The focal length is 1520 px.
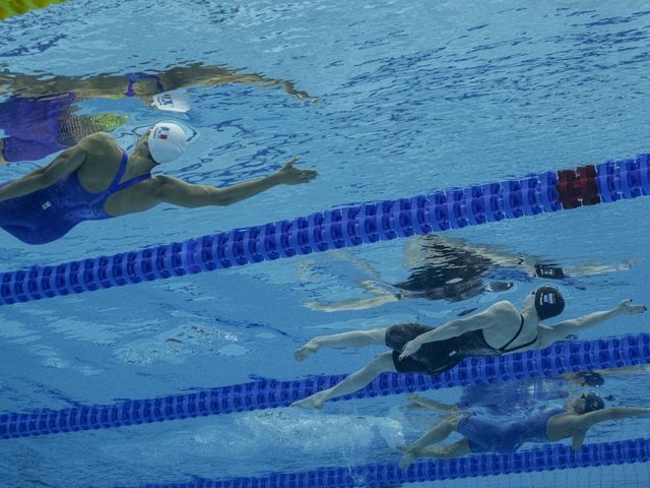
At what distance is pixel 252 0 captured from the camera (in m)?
10.5

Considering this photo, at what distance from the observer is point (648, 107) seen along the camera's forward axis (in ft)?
42.6

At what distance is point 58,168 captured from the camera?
10253 mm

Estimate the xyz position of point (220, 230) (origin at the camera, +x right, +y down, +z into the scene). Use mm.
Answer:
(-1118, -147, 16320)

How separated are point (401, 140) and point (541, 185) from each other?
365 centimetres

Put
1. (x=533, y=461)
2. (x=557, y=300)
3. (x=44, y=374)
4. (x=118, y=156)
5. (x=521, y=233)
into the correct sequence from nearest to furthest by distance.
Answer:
1. (x=118, y=156)
2. (x=557, y=300)
3. (x=521, y=233)
4. (x=533, y=461)
5. (x=44, y=374)

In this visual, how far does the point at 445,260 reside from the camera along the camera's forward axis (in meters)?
17.7

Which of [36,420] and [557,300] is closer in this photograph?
[557,300]

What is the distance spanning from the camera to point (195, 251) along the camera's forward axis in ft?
37.1

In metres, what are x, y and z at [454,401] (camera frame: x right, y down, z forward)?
(2.39, 2.89, 27.97)

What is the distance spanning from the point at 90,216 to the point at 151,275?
0.67 m

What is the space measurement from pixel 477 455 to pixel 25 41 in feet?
39.3

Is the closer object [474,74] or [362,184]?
[474,74]

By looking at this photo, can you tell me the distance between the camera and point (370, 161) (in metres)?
14.1

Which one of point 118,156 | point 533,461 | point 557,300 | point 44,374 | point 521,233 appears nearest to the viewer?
point 118,156

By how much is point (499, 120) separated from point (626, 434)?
71.1ft

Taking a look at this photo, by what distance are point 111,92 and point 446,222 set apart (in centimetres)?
306

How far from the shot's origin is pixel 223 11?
10.6 metres

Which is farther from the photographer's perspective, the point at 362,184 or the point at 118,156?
the point at 362,184

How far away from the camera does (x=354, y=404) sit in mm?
27294

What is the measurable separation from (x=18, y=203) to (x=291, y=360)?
42.5 feet

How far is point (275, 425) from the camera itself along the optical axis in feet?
91.8

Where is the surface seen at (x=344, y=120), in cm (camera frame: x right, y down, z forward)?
(17, -105, 1288)
